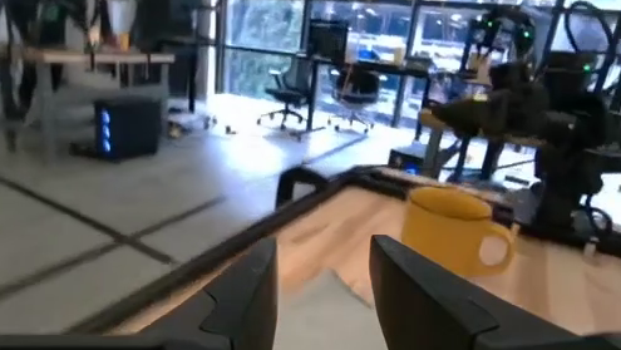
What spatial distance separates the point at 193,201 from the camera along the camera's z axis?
9.574 feet

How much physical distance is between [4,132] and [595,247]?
15.702 ft

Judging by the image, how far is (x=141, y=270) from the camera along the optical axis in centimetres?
199.1

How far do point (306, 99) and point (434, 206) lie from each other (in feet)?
16.55

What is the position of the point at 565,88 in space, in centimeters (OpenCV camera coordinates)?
(37.6, -12.8, 62.5)

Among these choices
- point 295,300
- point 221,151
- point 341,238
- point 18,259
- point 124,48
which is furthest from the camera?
point 221,151

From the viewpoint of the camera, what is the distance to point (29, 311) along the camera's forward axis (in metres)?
1.59

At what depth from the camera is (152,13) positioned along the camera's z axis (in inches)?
167.07

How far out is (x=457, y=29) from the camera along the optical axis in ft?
15.43

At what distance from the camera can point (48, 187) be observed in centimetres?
281.8

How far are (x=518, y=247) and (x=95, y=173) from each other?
3.29 m

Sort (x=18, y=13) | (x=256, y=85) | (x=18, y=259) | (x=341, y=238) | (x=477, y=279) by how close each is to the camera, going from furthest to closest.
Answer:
(x=256, y=85), (x=18, y=13), (x=18, y=259), (x=341, y=238), (x=477, y=279)

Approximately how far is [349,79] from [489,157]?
7.696 ft

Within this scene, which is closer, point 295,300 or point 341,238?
point 295,300

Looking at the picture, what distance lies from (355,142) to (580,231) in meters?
4.46

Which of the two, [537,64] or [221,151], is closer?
[537,64]

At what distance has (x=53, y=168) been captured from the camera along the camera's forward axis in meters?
3.17

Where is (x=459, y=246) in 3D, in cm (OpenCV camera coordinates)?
(18.1, 8.7, 50.5)

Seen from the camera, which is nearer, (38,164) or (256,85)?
(38,164)

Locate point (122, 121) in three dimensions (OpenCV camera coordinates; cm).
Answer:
(-163.6, -46.9, 343.4)

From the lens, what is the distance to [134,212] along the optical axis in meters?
2.62

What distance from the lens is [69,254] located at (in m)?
2.04

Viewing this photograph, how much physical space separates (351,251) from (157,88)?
386.2 centimetres
